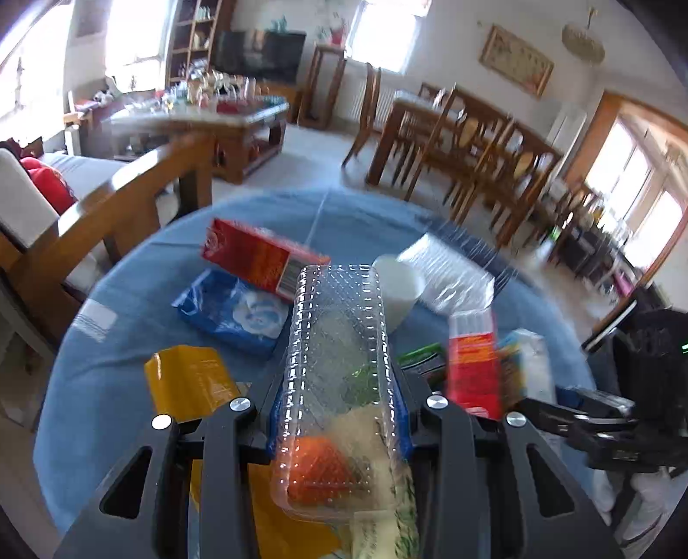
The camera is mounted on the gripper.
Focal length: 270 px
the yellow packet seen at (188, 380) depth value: 0.107 meters
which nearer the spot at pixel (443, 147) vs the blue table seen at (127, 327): the blue table seen at (127, 327)
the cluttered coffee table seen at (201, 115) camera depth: 1.332 meters
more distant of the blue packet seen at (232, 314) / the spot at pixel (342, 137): the spot at pixel (342, 137)
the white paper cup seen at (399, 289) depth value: 0.184 meters
